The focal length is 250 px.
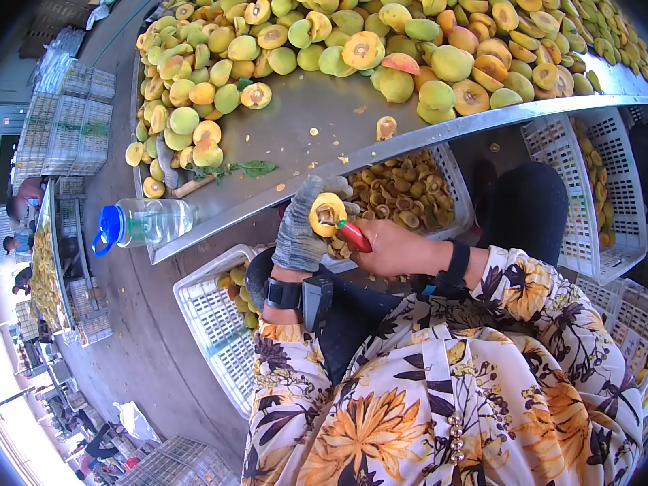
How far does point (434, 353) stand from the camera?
214mm

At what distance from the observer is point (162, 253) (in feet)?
1.539

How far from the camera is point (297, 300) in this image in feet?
1.010

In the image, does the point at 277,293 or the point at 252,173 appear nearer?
the point at 277,293

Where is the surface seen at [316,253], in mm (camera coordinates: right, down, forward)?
(-10, 13, 322)

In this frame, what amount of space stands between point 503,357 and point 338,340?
0.902 ft

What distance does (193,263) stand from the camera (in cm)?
103.2

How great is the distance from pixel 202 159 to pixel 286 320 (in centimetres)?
34.8

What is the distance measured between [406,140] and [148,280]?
1434mm

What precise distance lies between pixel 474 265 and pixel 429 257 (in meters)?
0.054

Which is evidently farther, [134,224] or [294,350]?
[134,224]

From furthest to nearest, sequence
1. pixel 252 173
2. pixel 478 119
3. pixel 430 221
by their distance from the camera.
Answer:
pixel 430 221
pixel 252 173
pixel 478 119

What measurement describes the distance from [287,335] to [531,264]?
1.049 ft

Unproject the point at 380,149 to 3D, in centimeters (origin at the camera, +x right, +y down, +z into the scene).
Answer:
(7.9, -13.1, 32.7)

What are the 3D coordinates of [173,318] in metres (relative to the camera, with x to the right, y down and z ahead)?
(-0.816, 0.401, 1.130)

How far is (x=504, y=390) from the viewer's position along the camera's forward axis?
14.2 cm

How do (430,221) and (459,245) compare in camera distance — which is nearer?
(459,245)

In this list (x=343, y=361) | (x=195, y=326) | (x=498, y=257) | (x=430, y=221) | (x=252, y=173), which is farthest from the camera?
(x=195, y=326)

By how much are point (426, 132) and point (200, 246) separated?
98.4 cm

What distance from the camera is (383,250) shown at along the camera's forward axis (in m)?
0.287

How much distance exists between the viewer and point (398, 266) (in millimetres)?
275

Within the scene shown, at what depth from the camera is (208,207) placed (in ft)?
1.598

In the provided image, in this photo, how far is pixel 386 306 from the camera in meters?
0.438
